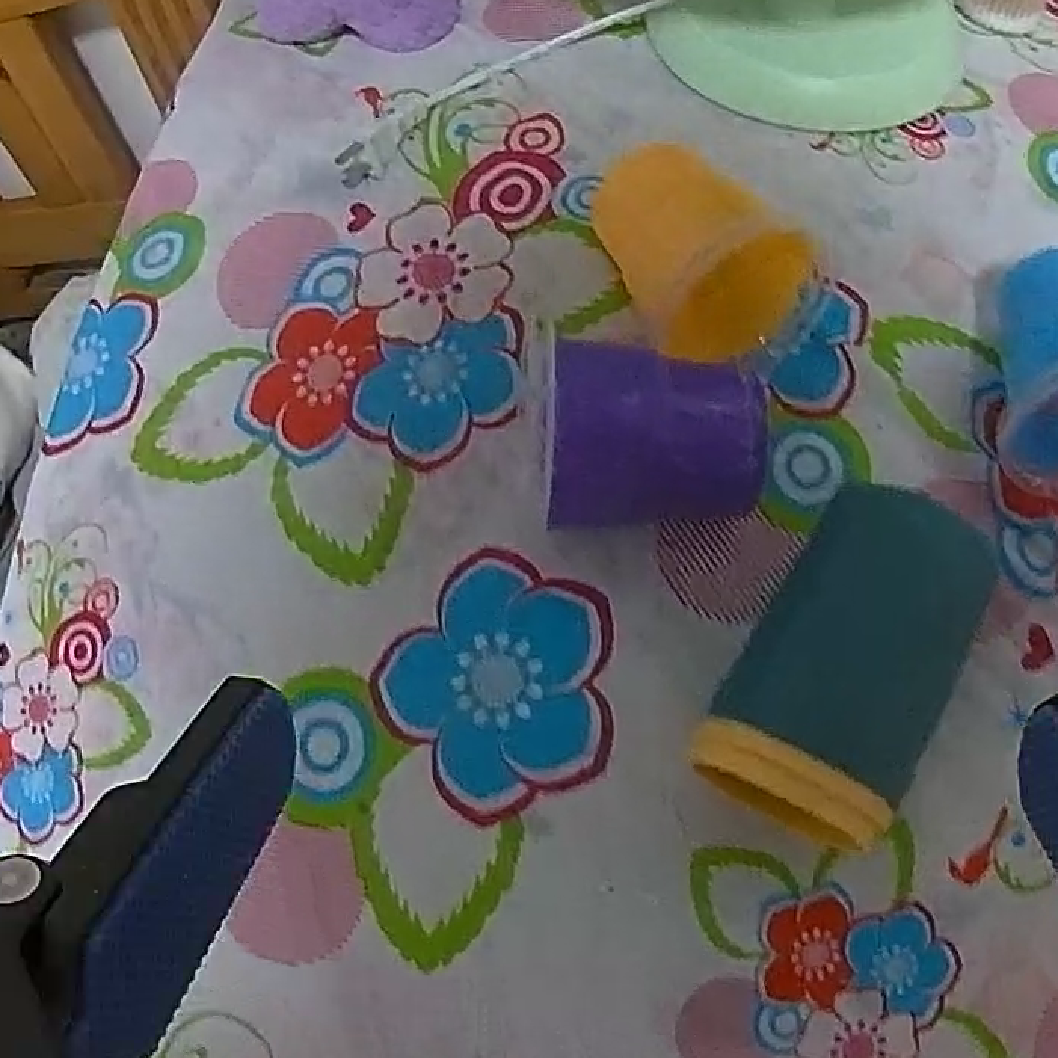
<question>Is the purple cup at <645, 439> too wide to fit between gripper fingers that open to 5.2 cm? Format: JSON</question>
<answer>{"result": true}</answer>
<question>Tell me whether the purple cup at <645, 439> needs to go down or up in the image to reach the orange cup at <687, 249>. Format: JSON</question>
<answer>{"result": "up"}</answer>
